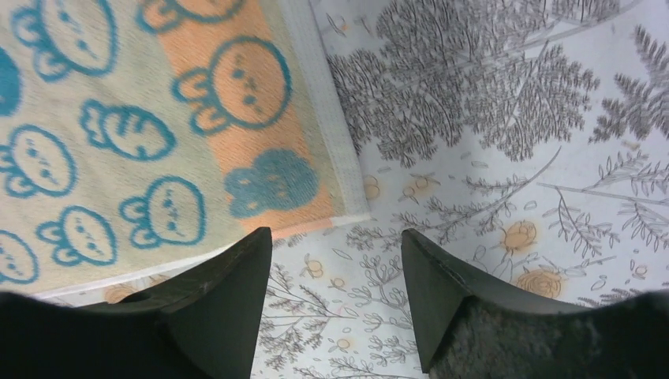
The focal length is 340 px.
Query: How far should I advance the hand so its fingertips are level with the towel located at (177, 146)? No need to be exact.
Result: The towel lies ahead of the gripper tips, along the gripper axis, by 8 cm.
Query: How far away is the cloth located at (335, 331) from the hand's fingertips? No need to be exact.
Result: Measured from the fingertips, the cloth located at (335, 331) is 13 cm away.
Query: How far do the fingertips need to slide left or right to match up with the towel? No need to be exact.
Result: The left/right gap between the gripper fingers and the towel measures 10 cm to the left.
